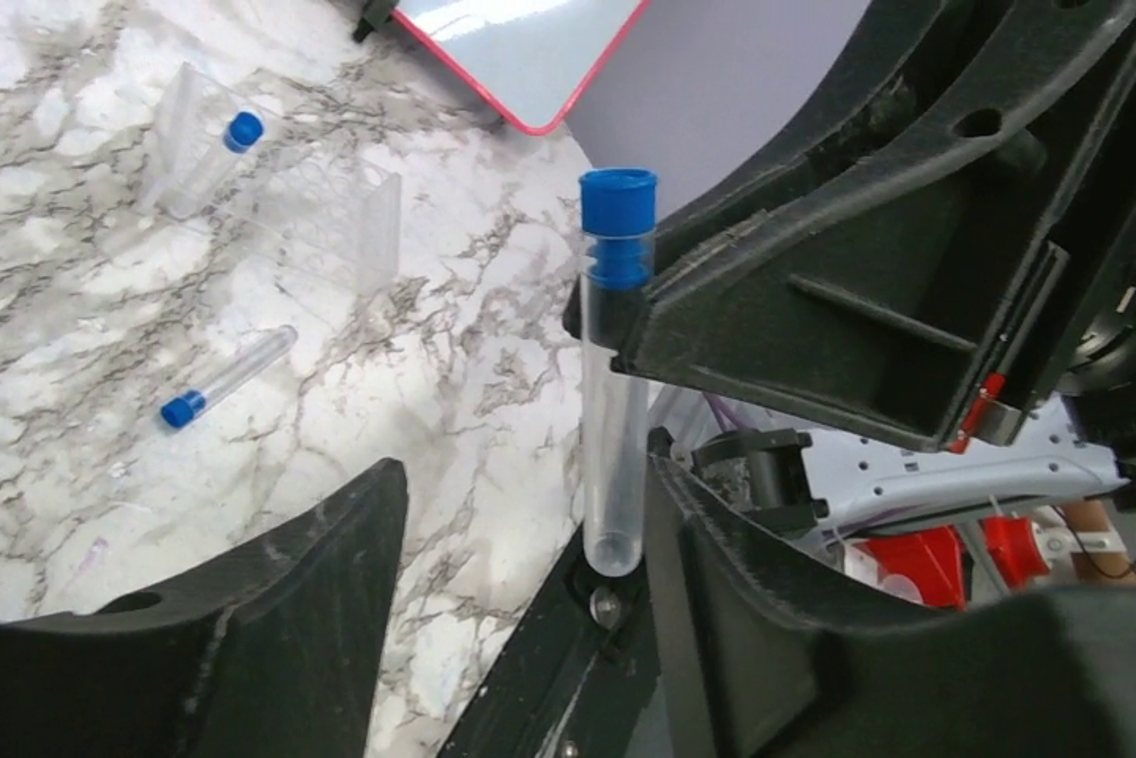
Relative to the tube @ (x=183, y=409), the blue cap @ (x=616, y=190) in camera depth is closer.
In image terms, the vertical direction the tube must move to reach the blue cap @ (x=616, y=190) is up.
To reach the blue cap @ (x=616, y=190), the tube would have to move horizontally in the image, toward the right.
